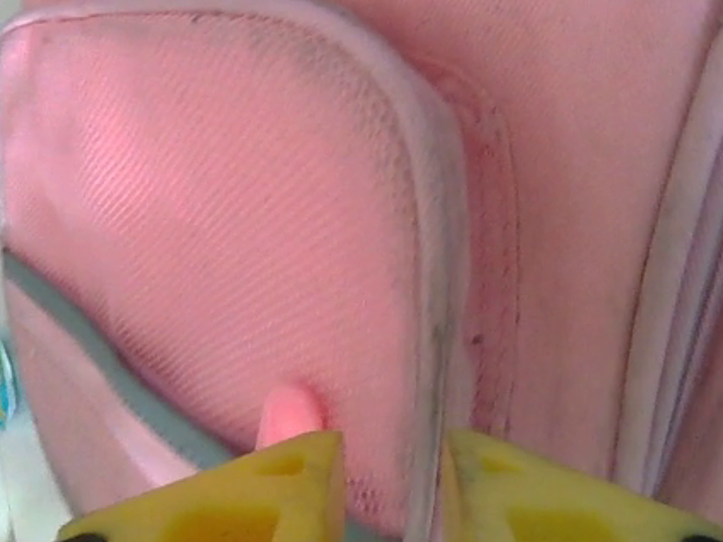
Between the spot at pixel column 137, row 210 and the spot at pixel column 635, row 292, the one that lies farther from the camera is the spot at pixel column 137, row 210.
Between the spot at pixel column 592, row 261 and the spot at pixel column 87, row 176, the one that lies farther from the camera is the spot at pixel column 87, row 176.
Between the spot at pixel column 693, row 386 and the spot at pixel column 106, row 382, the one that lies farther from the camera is the spot at pixel column 106, row 382.
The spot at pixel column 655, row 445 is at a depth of 11.1 centimetres.
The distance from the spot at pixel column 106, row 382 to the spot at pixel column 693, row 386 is 14.4 centimetres.
